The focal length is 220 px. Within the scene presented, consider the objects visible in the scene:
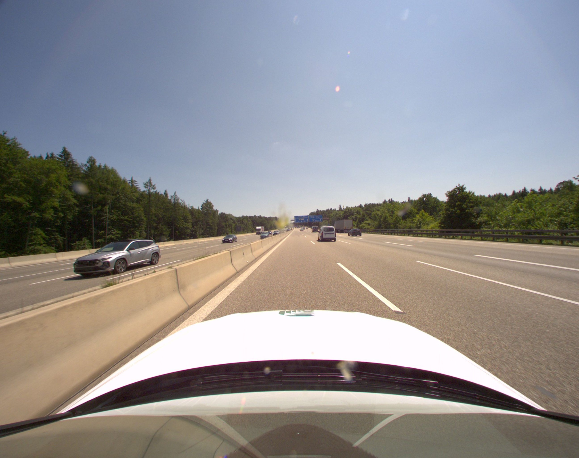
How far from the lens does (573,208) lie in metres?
21.7

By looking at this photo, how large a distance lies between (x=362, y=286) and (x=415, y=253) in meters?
8.42

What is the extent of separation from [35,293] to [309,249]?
43.1 feet

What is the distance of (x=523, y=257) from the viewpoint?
9.80 m

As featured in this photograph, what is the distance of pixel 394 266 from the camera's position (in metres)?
8.43

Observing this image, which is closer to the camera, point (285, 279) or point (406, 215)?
point (285, 279)

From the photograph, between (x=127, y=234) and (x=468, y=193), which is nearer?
(x=468, y=193)

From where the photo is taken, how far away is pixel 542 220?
21768 millimetres

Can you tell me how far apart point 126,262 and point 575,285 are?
673 inches

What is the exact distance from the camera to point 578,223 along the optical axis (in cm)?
1862

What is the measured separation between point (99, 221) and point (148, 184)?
19059 millimetres

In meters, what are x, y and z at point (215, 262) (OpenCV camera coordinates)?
(-2.26, 0.99, 6.27)

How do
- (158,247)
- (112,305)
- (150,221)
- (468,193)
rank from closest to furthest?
(112,305) < (158,247) < (468,193) < (150,221)

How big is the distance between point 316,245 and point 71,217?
201ft

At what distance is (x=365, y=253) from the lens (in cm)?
1326

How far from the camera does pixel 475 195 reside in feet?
102

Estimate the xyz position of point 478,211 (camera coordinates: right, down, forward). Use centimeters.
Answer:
(2657, -223, 3116)

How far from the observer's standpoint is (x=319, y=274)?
7.36 metres

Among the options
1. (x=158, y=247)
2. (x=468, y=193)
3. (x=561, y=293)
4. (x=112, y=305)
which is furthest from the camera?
(x=468, y=193)

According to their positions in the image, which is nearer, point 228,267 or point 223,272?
point 223,272

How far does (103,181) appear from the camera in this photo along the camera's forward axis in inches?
2262

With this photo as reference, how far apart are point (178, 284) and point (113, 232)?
74.8 metres

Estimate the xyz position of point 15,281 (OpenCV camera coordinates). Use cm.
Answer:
(-1367, 262, 1064)
